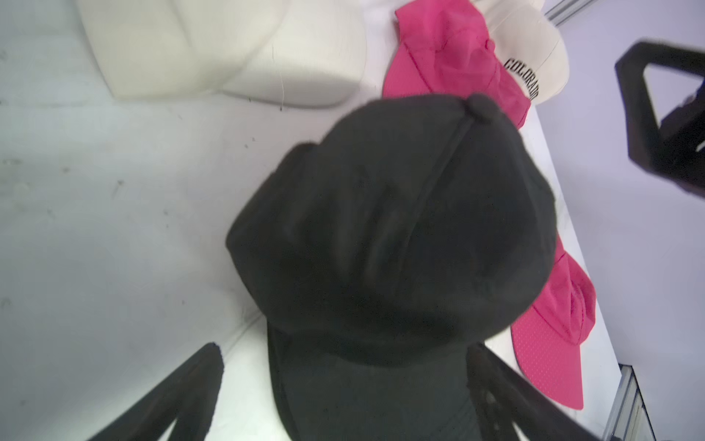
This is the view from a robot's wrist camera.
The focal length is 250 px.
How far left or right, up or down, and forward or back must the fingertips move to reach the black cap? right: 3.5 centimetres, then up: 5.7 centimetres, then forward: 3.1 centimetres
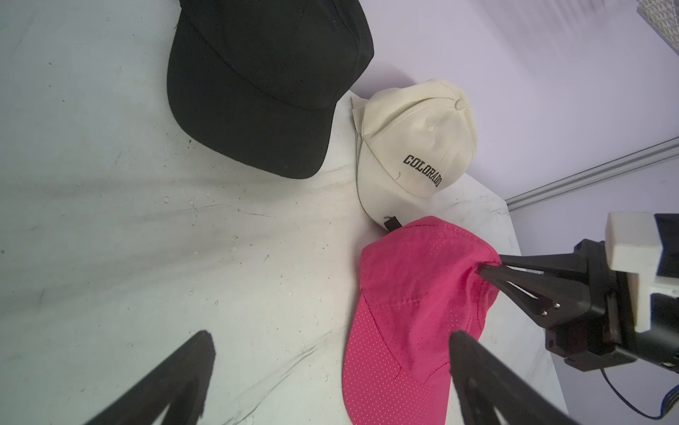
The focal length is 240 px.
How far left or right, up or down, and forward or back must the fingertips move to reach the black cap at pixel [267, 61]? left: 6.4 centimetres, then up: 10.3 centimetres, then forward: 20.1 centimetres
